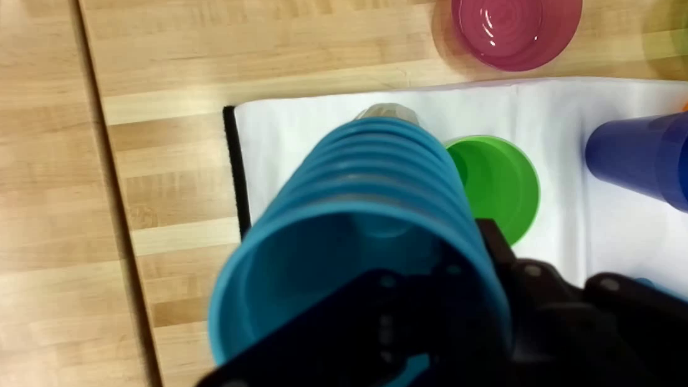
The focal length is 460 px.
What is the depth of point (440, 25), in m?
0.458
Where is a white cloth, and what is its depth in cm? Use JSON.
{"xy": [603, 230], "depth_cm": 50.2}
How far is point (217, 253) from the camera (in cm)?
47.1
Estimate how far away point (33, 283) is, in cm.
46.0
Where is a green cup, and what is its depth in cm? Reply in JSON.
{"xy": [498, 176], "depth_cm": 37.8}
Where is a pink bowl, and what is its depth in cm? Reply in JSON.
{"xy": [515, 12], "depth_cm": 45.7}
